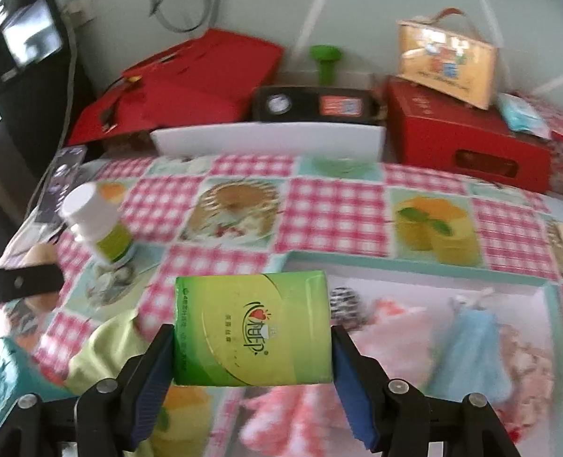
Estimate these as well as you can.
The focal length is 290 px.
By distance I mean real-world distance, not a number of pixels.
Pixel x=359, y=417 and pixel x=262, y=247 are 246 millimeters apart.
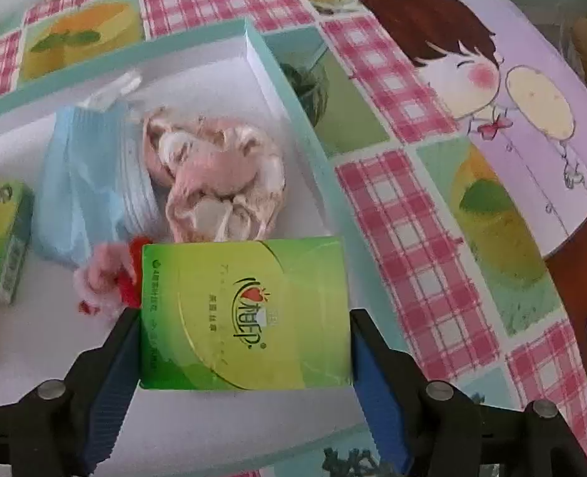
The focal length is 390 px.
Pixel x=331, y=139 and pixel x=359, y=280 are 88 millimeters apart.
